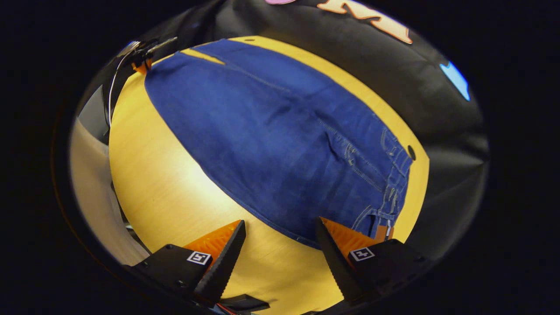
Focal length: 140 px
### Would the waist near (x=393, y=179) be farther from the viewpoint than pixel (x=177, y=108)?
yep

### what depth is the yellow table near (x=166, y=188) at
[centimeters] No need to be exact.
~14 cm

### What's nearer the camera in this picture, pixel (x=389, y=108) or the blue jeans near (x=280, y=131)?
the blue jeans near (x=280, y=131)

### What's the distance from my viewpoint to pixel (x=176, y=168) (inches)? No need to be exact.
~6 in

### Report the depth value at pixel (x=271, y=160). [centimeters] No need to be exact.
~18 cm

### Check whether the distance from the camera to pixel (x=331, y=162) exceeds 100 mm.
yep

